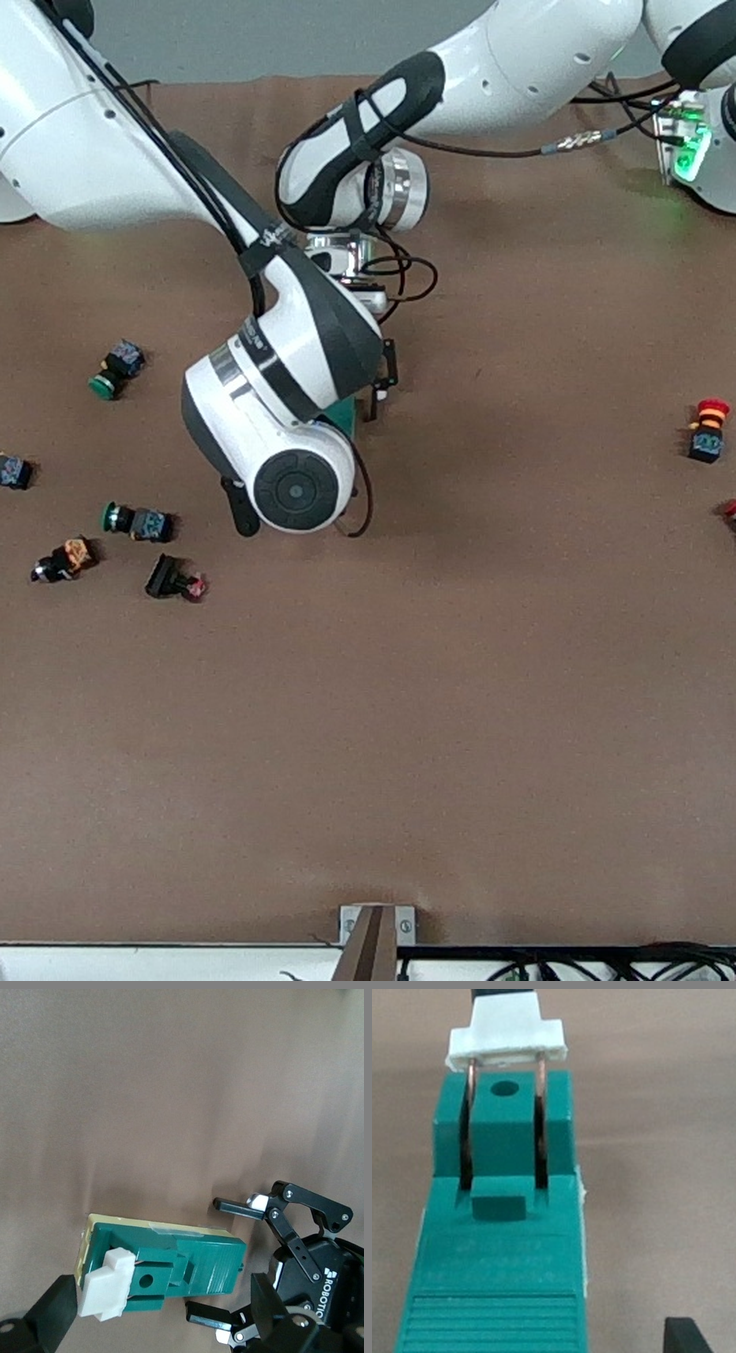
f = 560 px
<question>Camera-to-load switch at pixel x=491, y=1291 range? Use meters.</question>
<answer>The range from the camera to the load switch at pixel x=491, y=1291 is 0.13 metres.</answer>
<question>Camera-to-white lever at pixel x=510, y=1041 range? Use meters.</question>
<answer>The range from the camera to the white lever at pixel x=510, y=1041 is 0.18 metres.</answer>
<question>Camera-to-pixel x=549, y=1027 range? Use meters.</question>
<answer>The range from the camera to pixel x=549, y=1027 is 0.18 metres.</answer>
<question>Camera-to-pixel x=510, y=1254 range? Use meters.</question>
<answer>The range from the camera to pixel x=510, y=1254 is 0.14 metres.</answer>
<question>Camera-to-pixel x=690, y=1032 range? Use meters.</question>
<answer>The range from the camera to pixel x=690, y=1032 is 0.30 metres.</answer>
